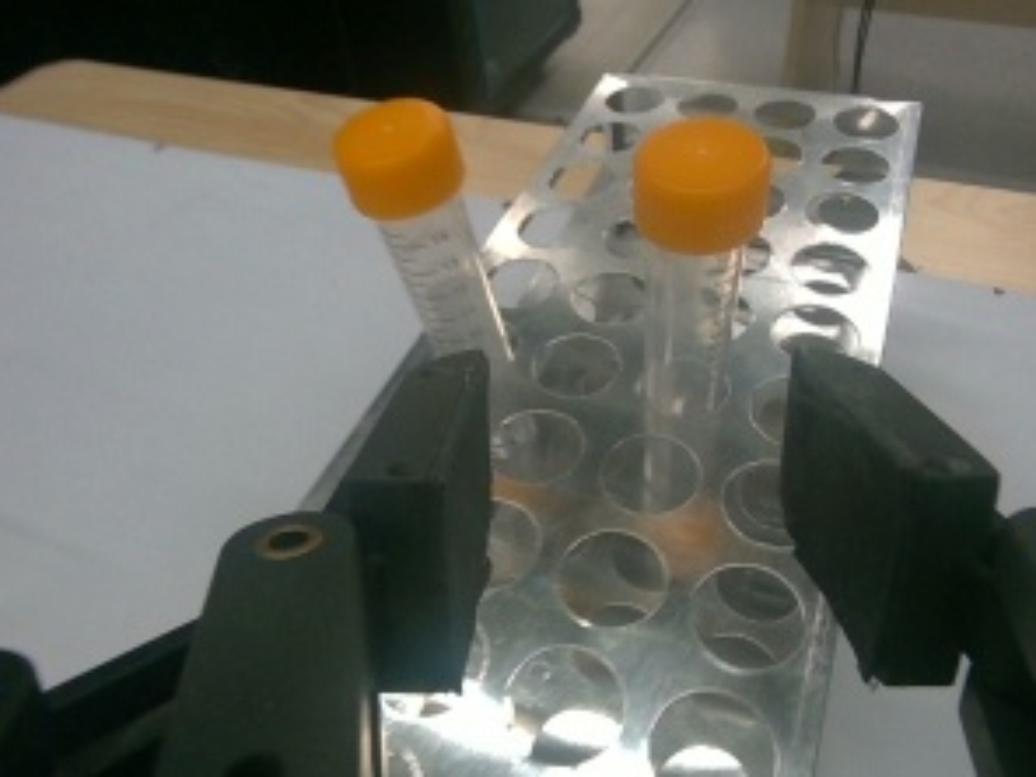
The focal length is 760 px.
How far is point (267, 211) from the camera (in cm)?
34.4
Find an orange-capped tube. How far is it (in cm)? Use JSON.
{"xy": [397, 148], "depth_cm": 12.4}
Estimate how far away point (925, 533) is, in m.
0.075
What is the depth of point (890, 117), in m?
0.223
